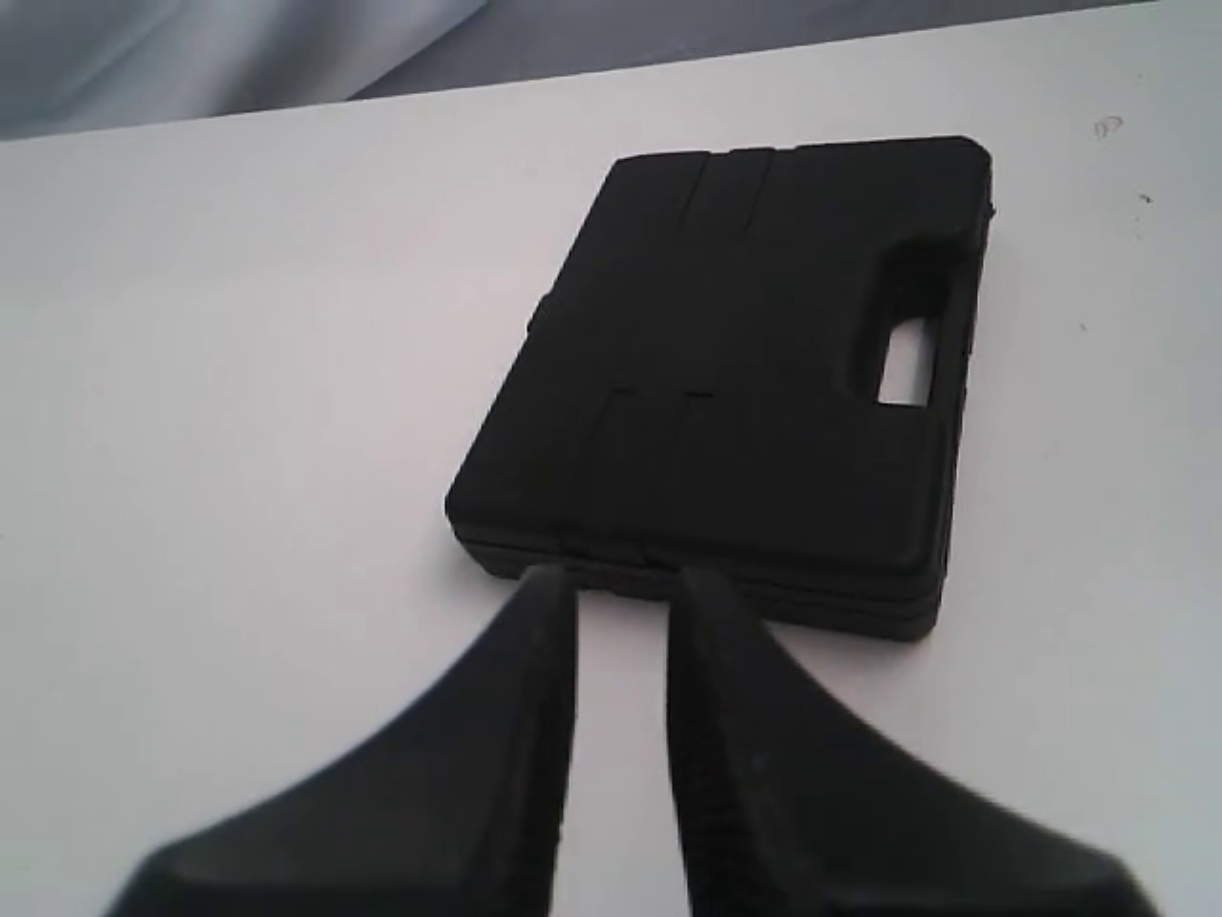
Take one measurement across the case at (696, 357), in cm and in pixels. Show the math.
Actual span ≈ 21.6 cm
Opposite edges: (528, 336), (965, 393)
Span in pixels = √((965 - 528)² + (393 - 336)²) = 441 px
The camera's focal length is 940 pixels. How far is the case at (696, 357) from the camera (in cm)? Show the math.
Distance = focal length · actual span / span in pixels = 940 · 21.6 / 441 = 46.0 cm
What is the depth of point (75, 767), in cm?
46.1
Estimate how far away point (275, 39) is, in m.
1.11
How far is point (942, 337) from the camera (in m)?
0.45
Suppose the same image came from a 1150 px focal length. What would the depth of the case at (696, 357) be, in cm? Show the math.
Distance = focal length · actual span / span in pixels = 1150 · 21.6 / 441 = 56.3 cm
